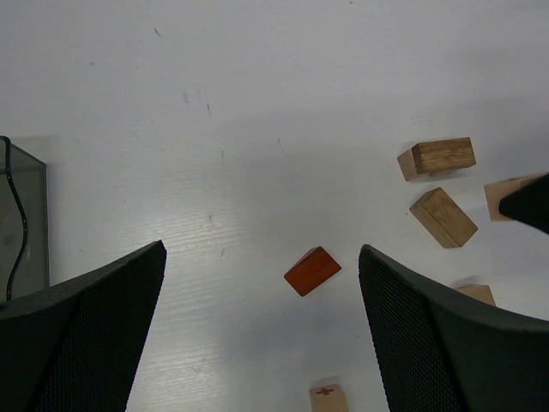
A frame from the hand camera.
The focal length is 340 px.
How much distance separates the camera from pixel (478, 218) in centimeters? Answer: 38 centimeters
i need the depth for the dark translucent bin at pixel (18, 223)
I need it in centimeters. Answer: 33 centimeters
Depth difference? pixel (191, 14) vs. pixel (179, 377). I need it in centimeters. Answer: 6 centimeters
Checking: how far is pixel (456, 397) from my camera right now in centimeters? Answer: 7 centimeters
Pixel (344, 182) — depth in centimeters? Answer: 37 centimeters
